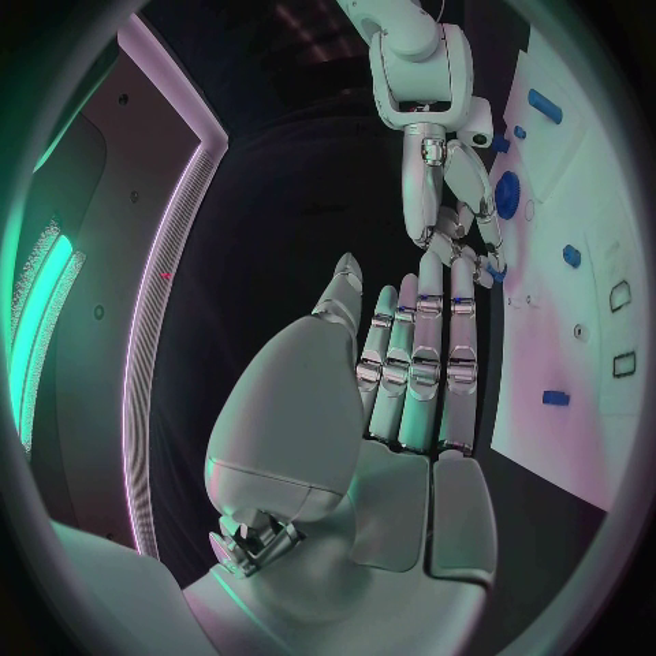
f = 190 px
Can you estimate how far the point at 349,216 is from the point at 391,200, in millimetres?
149 mm
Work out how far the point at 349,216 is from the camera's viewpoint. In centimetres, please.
57.9 cm
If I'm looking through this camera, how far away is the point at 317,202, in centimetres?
63.6 cm
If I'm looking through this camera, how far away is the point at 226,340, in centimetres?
64.9 cm
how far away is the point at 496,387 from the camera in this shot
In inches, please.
8.8 in
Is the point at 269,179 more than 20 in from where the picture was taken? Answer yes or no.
Yes
